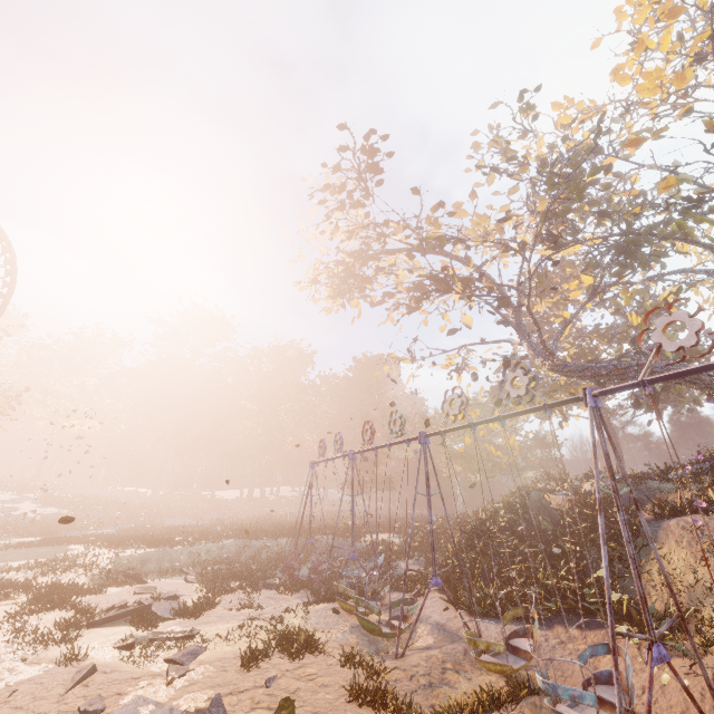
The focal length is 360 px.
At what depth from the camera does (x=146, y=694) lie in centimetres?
809

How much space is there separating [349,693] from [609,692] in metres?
5.47

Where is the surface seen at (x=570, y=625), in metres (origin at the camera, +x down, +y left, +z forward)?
(8.74, -6.96, 11.63)

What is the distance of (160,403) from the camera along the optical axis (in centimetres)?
6500

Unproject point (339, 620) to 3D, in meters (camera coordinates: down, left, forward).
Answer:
(9.93, 0.65, 13.43)

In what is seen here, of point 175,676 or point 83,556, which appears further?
point 83,556

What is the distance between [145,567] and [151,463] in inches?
2215

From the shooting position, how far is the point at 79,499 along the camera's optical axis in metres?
48.0

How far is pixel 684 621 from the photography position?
6492mm

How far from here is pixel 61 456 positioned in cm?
7531

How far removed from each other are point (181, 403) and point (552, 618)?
6426 cm

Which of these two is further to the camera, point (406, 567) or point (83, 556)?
point (83, 556)

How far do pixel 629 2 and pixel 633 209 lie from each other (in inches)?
736

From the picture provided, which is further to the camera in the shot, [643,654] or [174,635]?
[174,635]

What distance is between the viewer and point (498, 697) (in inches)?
320

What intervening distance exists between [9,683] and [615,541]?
1860 cm

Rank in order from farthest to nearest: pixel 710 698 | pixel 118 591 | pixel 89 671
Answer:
pixel 118 591
pixel 89 671
pixel 710 698

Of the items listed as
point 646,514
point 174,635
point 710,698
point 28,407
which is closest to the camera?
point 710,698

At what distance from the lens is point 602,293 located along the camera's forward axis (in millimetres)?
23750

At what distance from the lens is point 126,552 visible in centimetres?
2223

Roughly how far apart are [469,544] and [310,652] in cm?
974

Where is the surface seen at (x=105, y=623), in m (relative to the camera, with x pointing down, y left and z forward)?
(9.18, 8.68, 12.31)

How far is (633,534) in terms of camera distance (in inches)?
515
